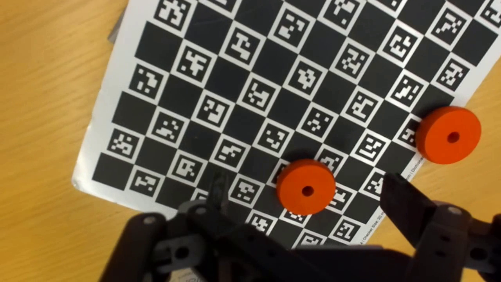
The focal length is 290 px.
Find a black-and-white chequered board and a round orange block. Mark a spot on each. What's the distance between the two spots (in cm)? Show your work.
Black-and-white chequered board: at (255, 84), depth: about 16.4 cm
Round orange block: at (307, 182), depth: about 17.6 cm
Difference across the image: about 6.6 cm
Depth difference = 17.6 - 16.4 = 1.2 cm
Total distance = sqrt(difference across the image^2 + depth difference^2) = sqrt(6.6^2 + 1.2^2) = 6.7 cm
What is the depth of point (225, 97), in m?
0.17
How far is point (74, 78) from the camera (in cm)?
17.7
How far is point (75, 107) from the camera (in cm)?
18.2
